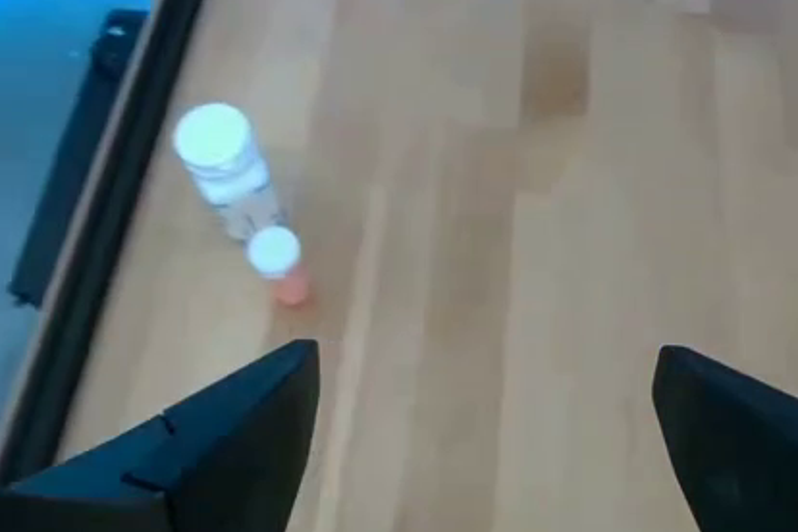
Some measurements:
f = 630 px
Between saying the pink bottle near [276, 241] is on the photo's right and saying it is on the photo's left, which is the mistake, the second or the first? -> The first.
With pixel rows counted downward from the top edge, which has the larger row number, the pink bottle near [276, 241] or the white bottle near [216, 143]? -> The pink bottle.
